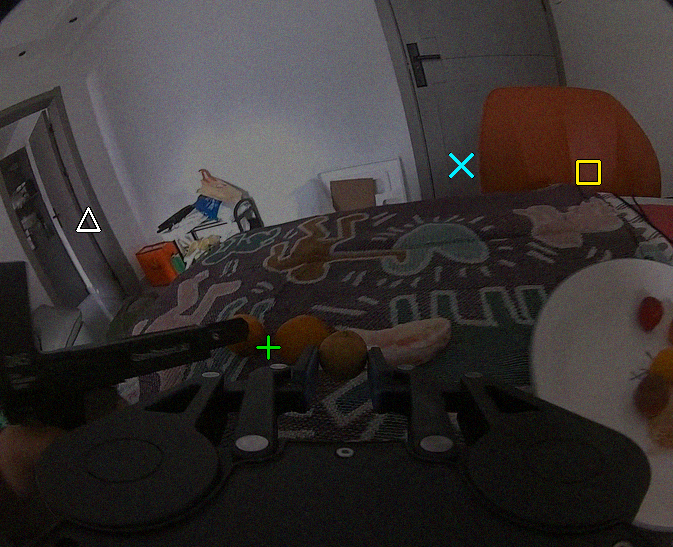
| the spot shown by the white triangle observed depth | 1.98 m |
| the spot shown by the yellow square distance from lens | 0.52 m |
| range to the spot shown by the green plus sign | 0.27 m |
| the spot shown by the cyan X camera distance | 1.47 m |
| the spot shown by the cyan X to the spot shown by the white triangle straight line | 2.84 m |
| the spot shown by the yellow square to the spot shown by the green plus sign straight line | 0.73 m |
